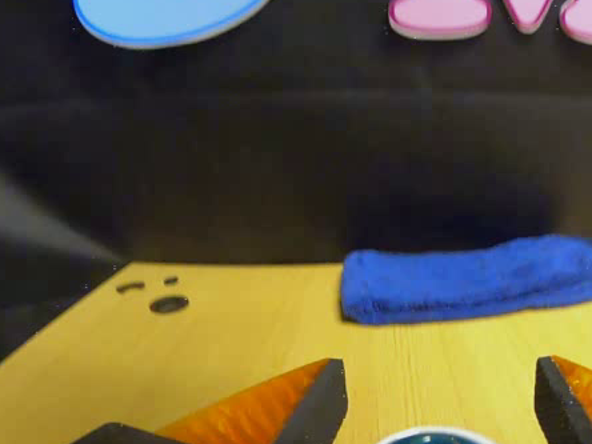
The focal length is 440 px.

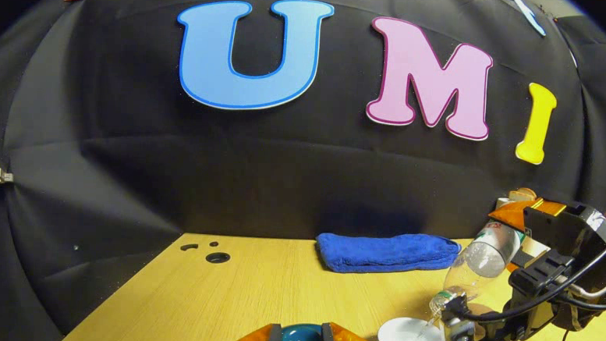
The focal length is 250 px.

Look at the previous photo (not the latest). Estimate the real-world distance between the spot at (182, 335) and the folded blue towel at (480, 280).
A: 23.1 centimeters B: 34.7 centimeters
B
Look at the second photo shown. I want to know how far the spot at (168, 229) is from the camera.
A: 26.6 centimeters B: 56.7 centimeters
B
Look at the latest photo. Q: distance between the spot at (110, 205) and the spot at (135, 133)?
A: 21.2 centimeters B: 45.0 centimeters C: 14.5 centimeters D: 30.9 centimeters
A
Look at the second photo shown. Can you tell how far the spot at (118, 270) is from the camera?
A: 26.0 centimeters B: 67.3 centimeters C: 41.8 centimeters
C
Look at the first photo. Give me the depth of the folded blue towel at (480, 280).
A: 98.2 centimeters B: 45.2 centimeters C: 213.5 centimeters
B
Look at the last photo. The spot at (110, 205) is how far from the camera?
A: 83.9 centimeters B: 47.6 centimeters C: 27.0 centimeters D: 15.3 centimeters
B
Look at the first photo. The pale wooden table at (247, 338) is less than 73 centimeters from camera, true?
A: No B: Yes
B
